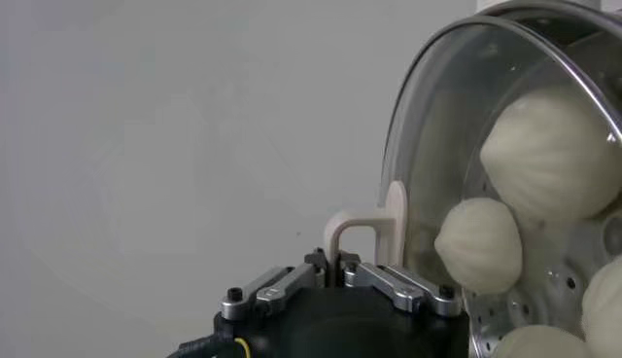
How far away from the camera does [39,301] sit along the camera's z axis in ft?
1.739

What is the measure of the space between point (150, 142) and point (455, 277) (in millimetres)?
469

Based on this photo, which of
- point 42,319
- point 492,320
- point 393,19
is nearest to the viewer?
point 492,320

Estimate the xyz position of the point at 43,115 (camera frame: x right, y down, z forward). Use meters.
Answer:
(-0.424, -0.104, 0.495)

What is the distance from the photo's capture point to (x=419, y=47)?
1.592ft

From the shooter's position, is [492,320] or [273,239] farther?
[273,239]

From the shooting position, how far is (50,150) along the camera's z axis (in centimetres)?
50.2

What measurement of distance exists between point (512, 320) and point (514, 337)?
58 millimetres

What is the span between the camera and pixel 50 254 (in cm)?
52.2

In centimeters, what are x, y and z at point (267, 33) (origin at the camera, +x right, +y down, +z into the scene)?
(-7.0, -22.4, 48.0)

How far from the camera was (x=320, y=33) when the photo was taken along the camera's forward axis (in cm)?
48.1

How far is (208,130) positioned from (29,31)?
30.3 cm

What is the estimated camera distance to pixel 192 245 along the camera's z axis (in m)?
0.523

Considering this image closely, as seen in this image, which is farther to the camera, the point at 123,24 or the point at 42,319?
the point at 42,319

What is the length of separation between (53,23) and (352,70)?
45.8 cm

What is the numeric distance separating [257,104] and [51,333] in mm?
520

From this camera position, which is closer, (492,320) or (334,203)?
(492,320)

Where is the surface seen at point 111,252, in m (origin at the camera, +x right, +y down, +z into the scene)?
(-0.335, 0.116, 0.523)

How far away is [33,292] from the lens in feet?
1.733

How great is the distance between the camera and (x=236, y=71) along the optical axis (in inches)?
19.27

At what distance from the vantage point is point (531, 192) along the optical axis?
17.3 centimetres

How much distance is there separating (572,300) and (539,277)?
0.087 ft

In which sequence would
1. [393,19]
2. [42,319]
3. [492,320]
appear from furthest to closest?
1. [42,319]
2. [393,19]
3. [492,320]
